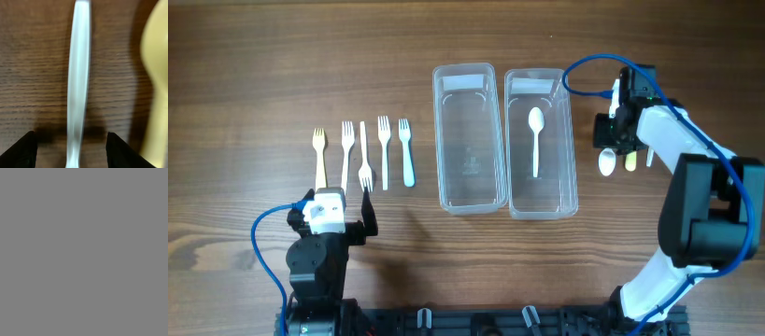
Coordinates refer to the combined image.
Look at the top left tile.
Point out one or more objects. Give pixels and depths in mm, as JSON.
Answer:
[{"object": "white utensil handle", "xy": [78, 79], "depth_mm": 92}]

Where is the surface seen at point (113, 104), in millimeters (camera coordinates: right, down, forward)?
(19, 13, 101)

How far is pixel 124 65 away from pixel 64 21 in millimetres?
46

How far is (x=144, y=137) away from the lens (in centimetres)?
10.8

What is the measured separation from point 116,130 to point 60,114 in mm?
39

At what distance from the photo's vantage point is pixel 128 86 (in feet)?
0.329

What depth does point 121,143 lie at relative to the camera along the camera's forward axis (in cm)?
7.7

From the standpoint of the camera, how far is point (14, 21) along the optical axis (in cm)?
8.4

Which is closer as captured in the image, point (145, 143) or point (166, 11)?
point (166, 11)

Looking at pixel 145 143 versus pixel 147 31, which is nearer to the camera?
pixel 147 31

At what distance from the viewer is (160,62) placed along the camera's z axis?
0.298 ft

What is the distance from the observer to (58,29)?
0.289 feet

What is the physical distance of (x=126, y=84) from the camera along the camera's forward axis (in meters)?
0.100

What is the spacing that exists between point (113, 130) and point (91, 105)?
24mm

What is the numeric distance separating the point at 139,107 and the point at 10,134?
0.087 metres

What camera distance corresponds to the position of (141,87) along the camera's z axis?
0.102 meters

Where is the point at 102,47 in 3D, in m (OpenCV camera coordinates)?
(0.011, -0.022, 0.094)
